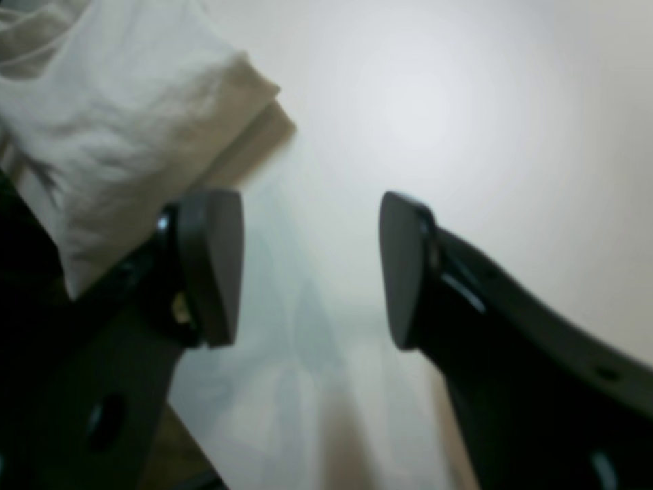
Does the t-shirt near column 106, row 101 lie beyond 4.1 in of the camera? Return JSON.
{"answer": true}
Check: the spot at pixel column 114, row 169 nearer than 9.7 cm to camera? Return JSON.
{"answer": false}
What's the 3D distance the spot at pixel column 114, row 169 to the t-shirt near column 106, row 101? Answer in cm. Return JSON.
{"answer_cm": 4.6}
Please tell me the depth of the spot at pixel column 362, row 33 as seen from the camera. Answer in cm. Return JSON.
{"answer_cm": 22.3}
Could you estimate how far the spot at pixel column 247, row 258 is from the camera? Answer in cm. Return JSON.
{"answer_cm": 21.5}
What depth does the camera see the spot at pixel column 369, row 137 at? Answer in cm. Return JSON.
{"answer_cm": 20.4}
